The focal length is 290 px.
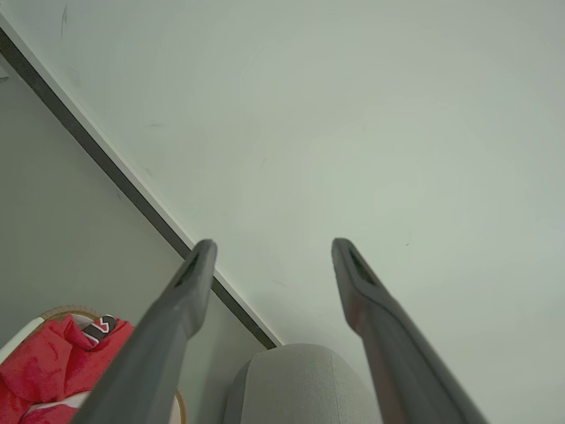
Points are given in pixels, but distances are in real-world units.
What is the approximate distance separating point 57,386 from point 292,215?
0.588 meters

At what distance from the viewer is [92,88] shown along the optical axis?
0.626 metres

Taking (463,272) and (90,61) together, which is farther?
(463,272)

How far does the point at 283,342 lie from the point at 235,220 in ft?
1.758

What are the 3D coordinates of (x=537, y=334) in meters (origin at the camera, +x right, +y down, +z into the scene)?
(0.879, 0.422, 0.971)

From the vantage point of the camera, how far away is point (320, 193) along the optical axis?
2.444ft

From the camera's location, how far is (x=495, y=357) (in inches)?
40.99

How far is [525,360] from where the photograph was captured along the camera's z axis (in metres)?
1.046

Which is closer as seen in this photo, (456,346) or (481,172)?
(481,172)

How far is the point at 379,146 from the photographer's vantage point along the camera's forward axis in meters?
0.684

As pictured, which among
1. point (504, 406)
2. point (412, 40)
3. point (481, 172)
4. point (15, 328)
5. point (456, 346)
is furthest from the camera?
point (504, 406)

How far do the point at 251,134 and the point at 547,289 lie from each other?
99.6 centimetres

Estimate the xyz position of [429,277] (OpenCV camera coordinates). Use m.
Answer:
(0.442, 0.195, 0.868)

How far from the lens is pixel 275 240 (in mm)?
817

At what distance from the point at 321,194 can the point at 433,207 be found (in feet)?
0.961

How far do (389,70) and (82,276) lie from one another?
75.4cm

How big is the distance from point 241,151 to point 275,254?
0.317 meters

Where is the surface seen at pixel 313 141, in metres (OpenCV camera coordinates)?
(0.072, -0.164, 0.681)

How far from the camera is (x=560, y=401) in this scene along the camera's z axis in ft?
3.888

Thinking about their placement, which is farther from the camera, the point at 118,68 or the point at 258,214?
the point at 258,214

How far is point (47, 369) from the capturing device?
301 millimetres

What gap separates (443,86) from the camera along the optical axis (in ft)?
2.033

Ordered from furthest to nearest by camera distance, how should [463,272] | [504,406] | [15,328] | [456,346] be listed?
[504,406] > [456,346] > [463,272] > [15,328]
